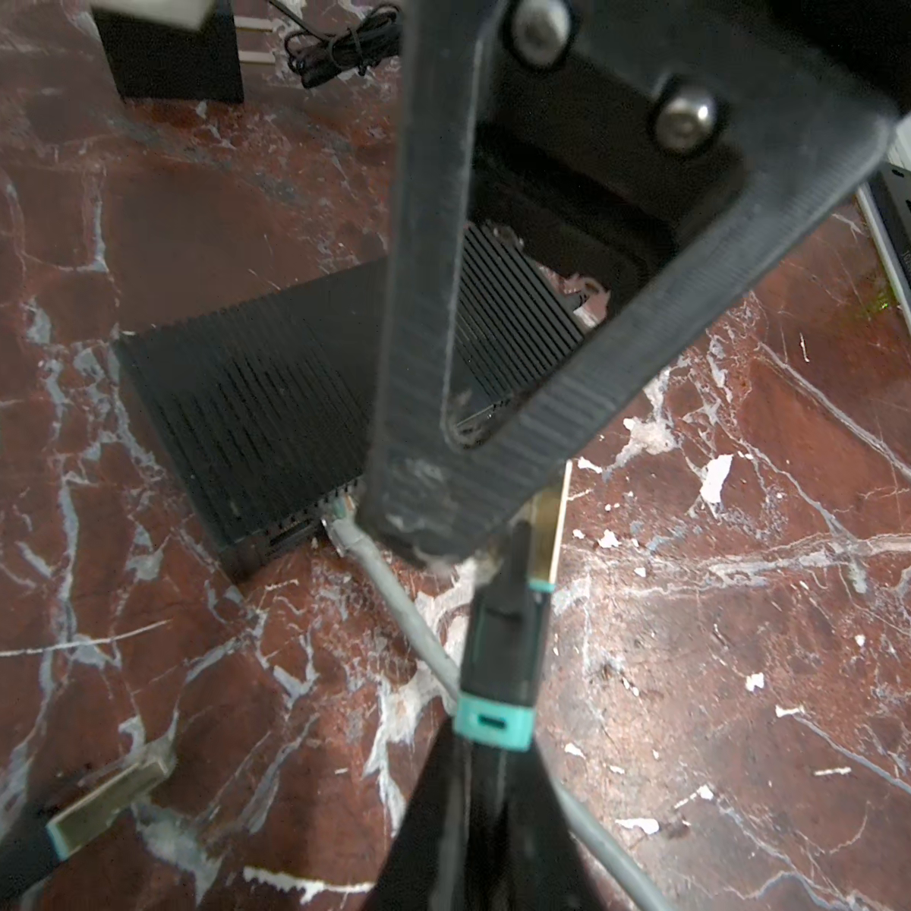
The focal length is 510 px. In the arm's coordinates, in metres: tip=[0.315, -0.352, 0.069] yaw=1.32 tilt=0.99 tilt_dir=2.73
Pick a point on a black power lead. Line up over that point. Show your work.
Black power lead: at (363, 45)
Where the gripper would land: (479, 750)
Error right in the image ≈ -0.046 m
Error up in the image ≈ 0.264 m
Image right, in the arm's axes = (cos(yaw), sin(yaw)) = (cos(1.32), sin(1.32)) = (0.248, 0.969)
Image up, in the arm's axes = (-sin(yaw), cos(yaw)) = (-0.969, 0.248)
Move = error right · image right + error up · image up = -0.046 · (0.248, 0.969) + 0.264 · (-0.969, 0.248) = (-0.267, 0.021) m
New position = tip + move = (0.315, -0.352) + (-0.267, 0.021) = (0.048, -0.331) m
Distance to move = √((-0.267)² + 0.021²) = 0.268 m
Lined up to begin with (within 0.02 m)? 0.268 ≥ 0.02, so no
